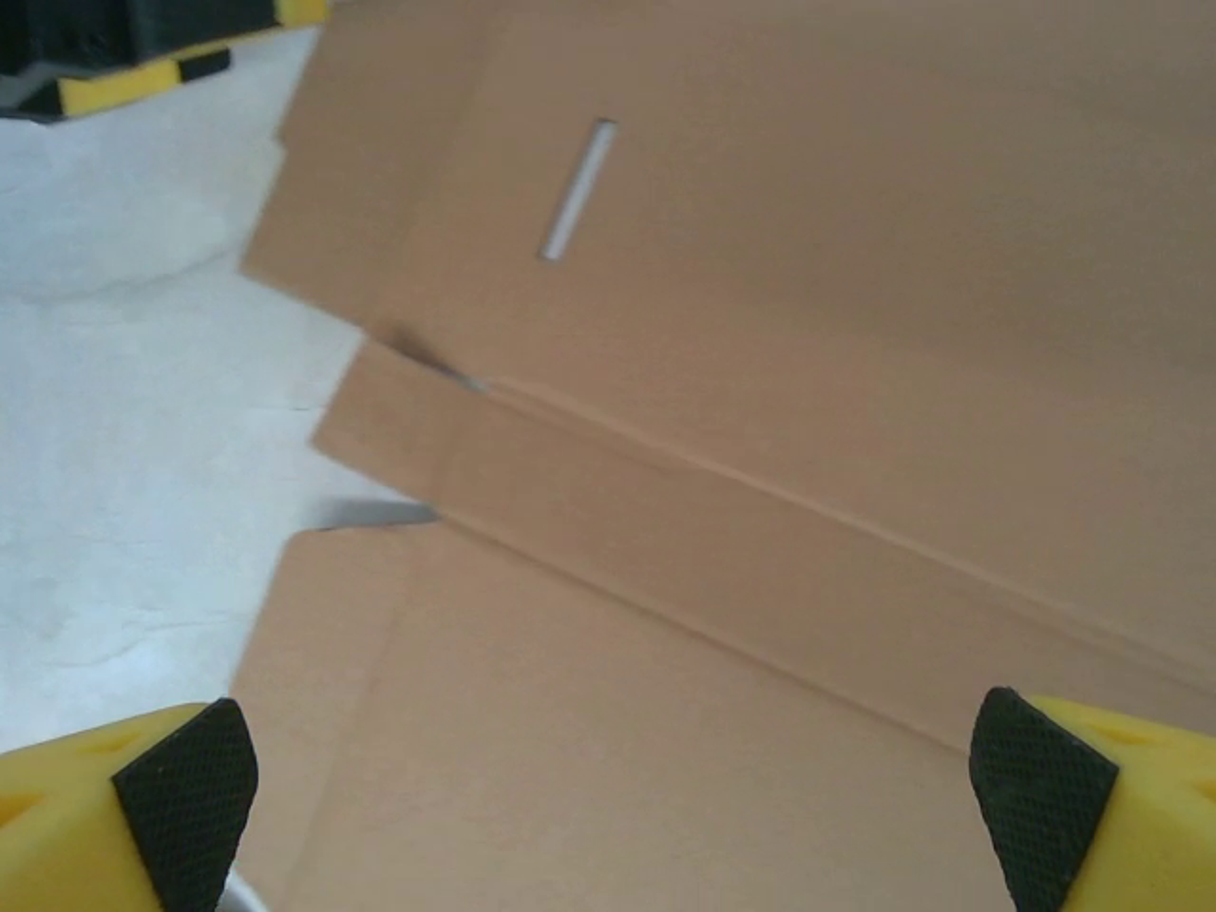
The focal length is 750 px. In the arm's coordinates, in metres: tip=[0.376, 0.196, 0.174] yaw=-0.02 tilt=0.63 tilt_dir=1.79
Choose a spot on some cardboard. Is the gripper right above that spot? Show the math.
Cardboard: at (833, 447)
Spot straight below the gripper: (691, 635)
Gap right in the image ≈ 0.049 m
Gap up in the image ≈ 0.062 m
Image right, in the arm's axes = (cos(yaw), sin(yaw)) = (cos(-0.02), sin(-0.02)) = (1.000, -0.020)
Image up, in the arm's axes = (-sin(yaw), cos(yaw)) = (0.020, 1.000)
Move = gap right × image right + gap up × image up = 0.049 × (1.000, -0.020) + 0.062 × (0.020, 1.000) = (0.050, 0.061) m
Goal = tip + move = (0.376, 0.196) + (0.050, 0.061) = (0.426, 0.257) m
Length of the move = √(0.050² + 0.061²) = 0.079 m
Lined up (within 0.02 m)? 0.079 ≥ 0.02, so no
